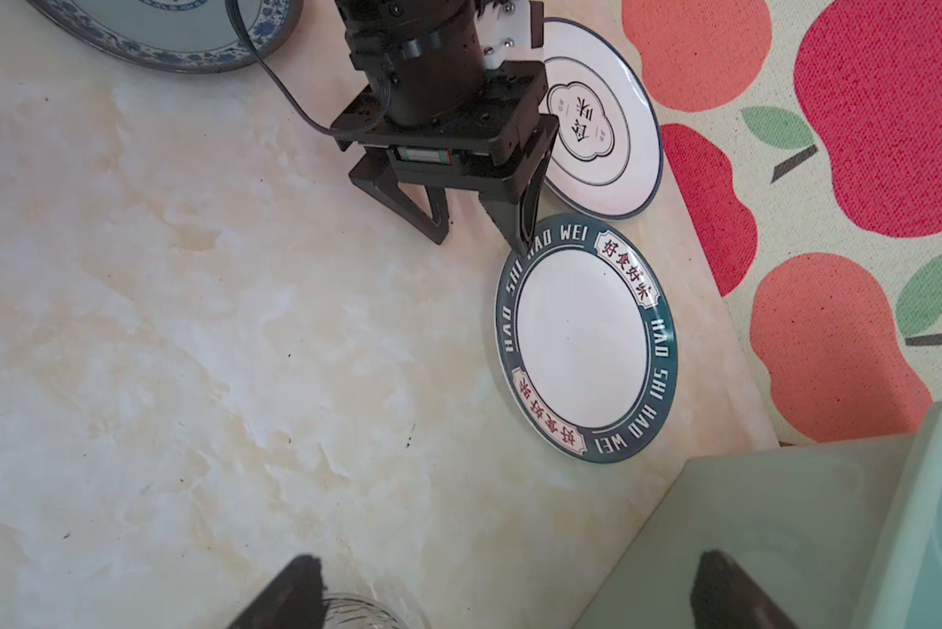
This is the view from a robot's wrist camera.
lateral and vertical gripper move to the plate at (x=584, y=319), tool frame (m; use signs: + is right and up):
[0.066, -0.118]
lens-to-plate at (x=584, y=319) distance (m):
0.414
